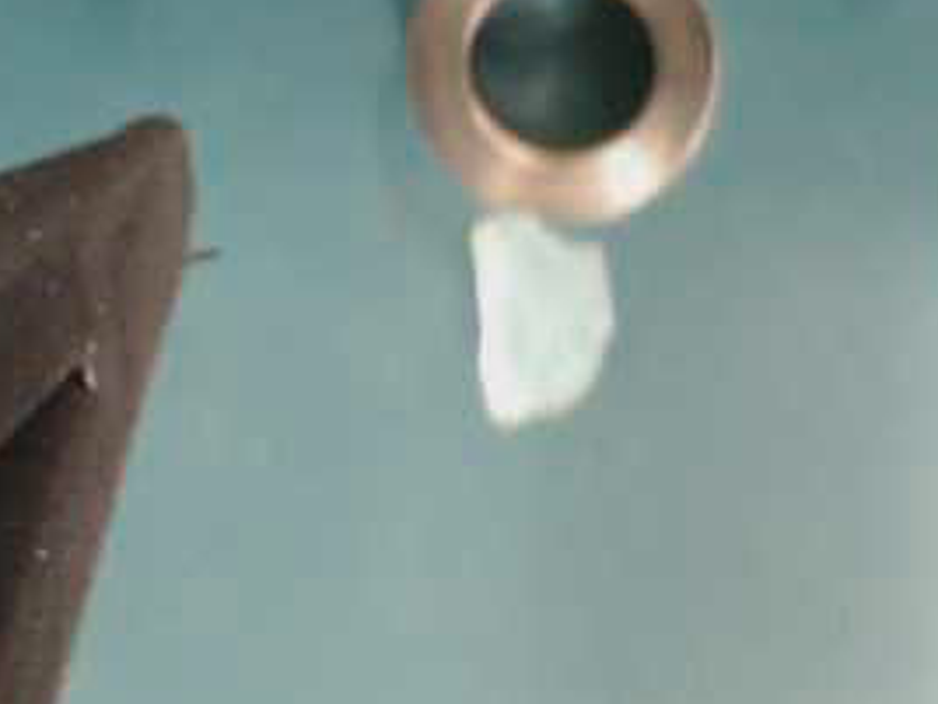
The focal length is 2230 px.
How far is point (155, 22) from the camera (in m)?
0.183
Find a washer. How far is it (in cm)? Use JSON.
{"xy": [565, 64], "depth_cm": 17.4}
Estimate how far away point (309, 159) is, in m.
0.185
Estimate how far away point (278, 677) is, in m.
0.194
